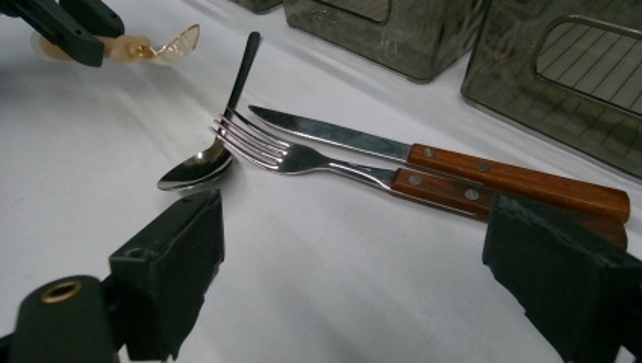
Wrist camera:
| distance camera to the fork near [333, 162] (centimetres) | 18 |
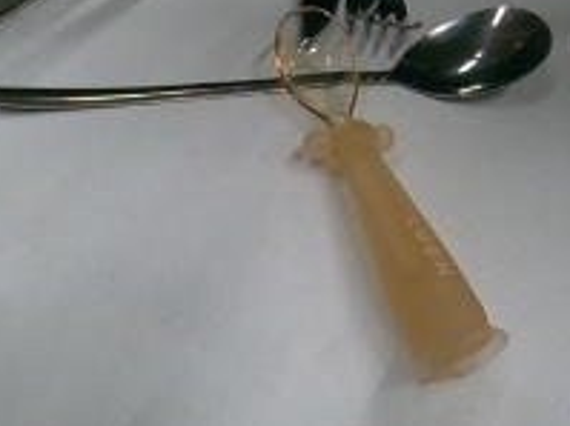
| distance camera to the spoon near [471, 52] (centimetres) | 22 |
